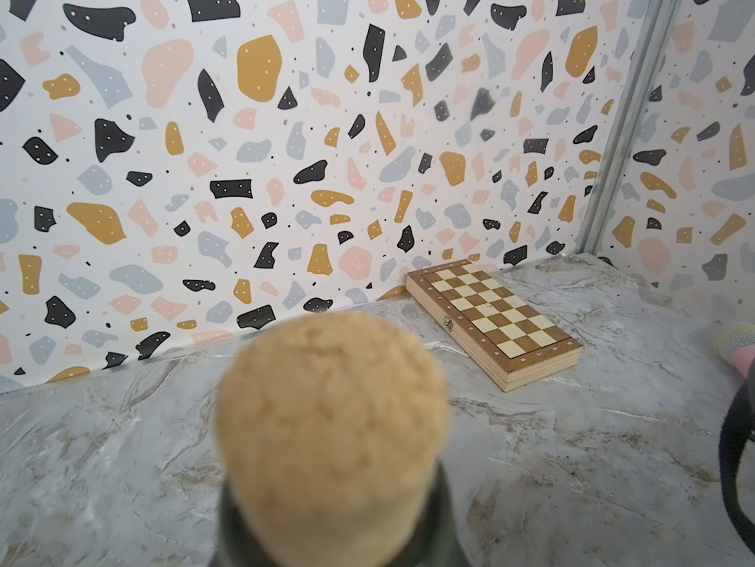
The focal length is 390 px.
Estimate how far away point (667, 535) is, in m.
0.347
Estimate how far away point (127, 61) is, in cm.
41.2
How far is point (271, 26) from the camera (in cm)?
44.6
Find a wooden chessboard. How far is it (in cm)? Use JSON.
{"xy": [514, 342], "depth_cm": 51.1}
